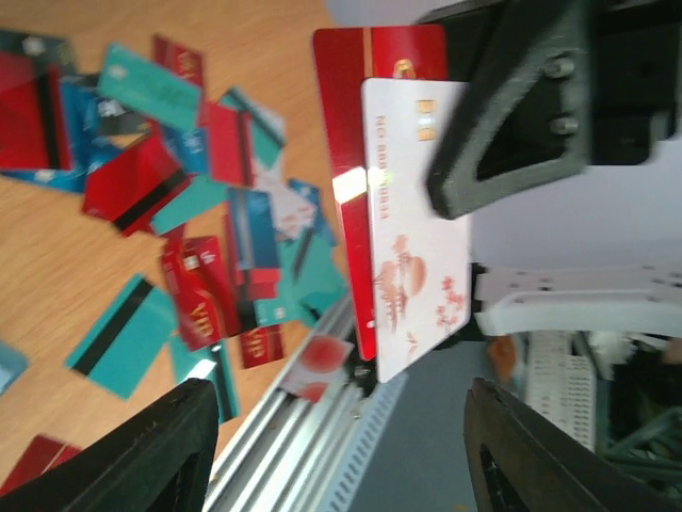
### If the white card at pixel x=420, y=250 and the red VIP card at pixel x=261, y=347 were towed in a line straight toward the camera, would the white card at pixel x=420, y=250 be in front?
Yes

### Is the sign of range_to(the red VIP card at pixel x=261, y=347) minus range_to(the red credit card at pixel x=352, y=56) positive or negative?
Positive

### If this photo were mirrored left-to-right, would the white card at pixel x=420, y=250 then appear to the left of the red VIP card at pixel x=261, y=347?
Yes

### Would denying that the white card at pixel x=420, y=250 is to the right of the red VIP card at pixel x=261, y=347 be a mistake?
Yes

